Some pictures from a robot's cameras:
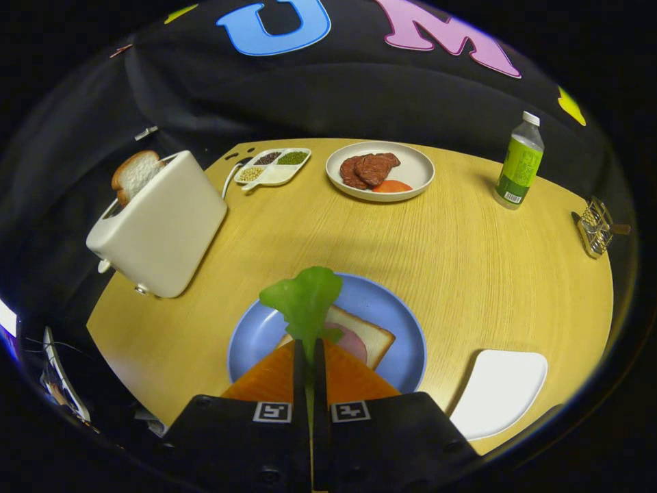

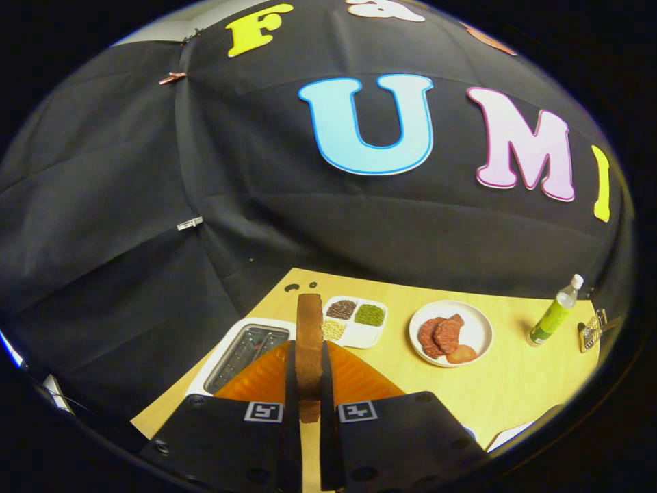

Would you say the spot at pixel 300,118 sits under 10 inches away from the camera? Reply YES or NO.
NO
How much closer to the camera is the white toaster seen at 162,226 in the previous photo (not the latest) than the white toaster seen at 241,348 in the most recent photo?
1.5 inches
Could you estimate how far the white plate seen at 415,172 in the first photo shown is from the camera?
15.7 inches
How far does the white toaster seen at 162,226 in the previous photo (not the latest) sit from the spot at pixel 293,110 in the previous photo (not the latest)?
21.0 inches
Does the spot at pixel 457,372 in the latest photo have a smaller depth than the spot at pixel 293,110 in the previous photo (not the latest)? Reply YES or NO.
YES
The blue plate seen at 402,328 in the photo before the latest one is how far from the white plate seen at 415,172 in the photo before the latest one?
13.3 inches
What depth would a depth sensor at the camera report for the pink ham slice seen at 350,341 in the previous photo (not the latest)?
7.9 inches
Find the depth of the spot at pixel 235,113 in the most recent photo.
21.6 inches
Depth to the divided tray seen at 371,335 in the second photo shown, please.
17.6 inches
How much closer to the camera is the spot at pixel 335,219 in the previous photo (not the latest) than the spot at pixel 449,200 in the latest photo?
5.6 inches
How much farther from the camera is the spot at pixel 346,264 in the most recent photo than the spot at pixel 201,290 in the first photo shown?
16.2 inches
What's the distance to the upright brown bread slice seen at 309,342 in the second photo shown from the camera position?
4.7 inches
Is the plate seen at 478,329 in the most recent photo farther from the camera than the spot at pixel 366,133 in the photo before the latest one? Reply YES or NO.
NO
